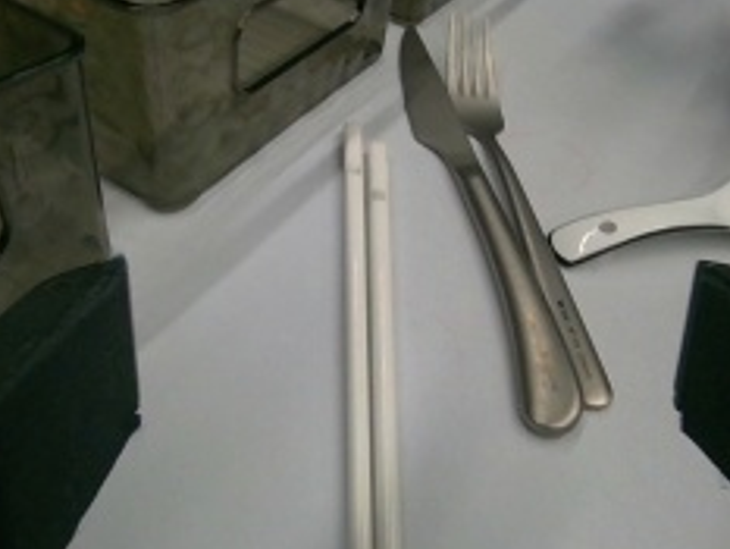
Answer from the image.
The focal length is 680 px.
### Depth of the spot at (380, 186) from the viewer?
About 25.7 centimeters from the camera.

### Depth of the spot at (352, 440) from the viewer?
About 18.8 centimeters from the camera.

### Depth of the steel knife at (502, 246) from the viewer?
About 24.0 centimeters from the camera.

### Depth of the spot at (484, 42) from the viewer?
About 34.1 centimeters from the camera.

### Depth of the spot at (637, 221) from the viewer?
About 24.7 centimeters from the camera.

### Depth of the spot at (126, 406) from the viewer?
About 9.3 centimeters from the camera.

